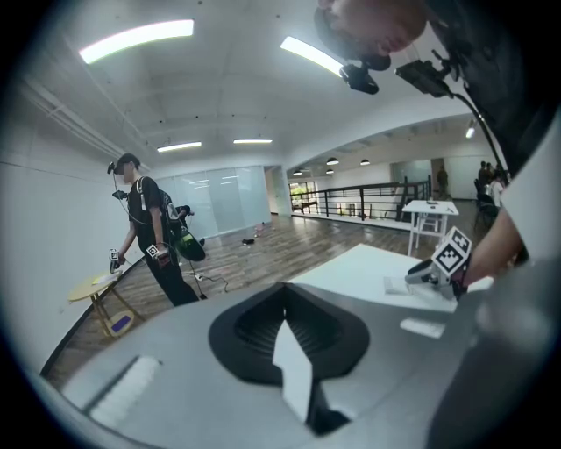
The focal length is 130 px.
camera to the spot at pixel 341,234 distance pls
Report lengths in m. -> 2.610 metres
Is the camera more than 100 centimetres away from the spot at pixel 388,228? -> yep
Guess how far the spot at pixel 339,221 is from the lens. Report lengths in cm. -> 351.1 centimetres
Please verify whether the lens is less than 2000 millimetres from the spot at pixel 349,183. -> nope
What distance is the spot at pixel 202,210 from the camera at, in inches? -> 147.5 inches
